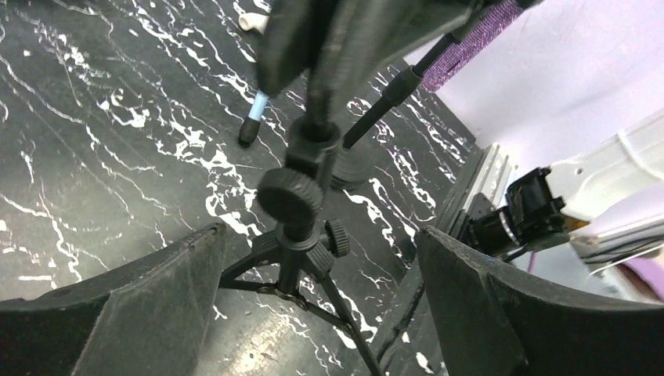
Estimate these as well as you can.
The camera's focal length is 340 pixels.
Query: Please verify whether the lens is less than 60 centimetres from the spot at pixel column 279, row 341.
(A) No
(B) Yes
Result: B
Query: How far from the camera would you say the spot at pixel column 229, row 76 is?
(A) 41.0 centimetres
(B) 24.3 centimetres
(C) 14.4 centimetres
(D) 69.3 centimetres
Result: A
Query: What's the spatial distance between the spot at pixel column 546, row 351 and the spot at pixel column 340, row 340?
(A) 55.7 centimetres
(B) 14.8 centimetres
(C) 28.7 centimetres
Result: C
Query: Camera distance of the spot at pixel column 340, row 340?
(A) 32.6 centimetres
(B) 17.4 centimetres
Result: A
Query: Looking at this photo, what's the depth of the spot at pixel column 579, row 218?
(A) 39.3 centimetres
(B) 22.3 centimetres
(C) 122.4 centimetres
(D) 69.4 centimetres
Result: A
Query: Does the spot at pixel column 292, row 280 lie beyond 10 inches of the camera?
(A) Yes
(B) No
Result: B
